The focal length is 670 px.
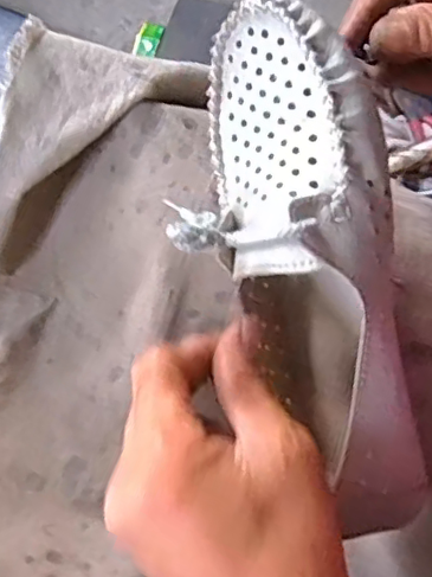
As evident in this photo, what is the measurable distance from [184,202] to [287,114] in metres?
0.09

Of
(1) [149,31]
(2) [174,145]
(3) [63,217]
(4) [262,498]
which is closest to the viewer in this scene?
(4) [262,498]

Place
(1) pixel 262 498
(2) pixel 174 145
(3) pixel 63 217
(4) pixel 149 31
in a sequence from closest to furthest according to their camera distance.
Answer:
(1) pixel 262 498 → (2) pixel 174 145 → (3) pixel 63 217 → (4) pixel 149 31

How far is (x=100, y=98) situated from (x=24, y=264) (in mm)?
144

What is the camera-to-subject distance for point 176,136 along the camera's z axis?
0.37 m

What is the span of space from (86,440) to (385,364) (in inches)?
7.45

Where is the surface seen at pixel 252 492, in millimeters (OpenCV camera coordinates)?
(12, 70, 256)

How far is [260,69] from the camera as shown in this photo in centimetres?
29.4

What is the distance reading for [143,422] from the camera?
0.861 ft

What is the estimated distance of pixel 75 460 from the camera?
1.313ft

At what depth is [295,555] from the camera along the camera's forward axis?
256 millimetres

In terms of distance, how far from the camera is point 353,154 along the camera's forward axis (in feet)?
0.90

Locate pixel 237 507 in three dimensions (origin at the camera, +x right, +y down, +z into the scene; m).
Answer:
(0.006, 0.075, 0.252)

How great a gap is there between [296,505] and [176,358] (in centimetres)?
6.9

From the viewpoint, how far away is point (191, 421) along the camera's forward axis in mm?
261

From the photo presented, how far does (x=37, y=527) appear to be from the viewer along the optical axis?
0.36 meters

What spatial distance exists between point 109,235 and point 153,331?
6.1 cm

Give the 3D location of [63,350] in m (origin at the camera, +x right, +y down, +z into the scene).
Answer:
(-0.096, 0.037, 0.422)

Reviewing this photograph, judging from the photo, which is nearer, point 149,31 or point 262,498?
point 262,498

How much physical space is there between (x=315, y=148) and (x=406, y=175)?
54.4 centimetres

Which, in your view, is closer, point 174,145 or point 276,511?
point 276,511

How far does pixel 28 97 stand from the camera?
0.35 metres
